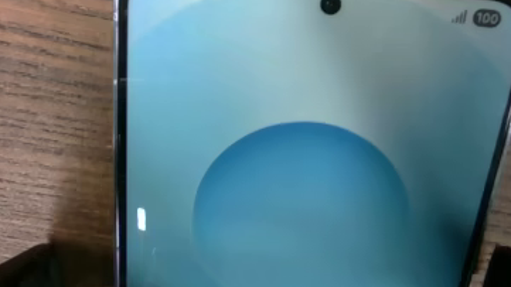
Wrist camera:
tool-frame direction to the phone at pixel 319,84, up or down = up
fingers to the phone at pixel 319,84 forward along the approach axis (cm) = 1
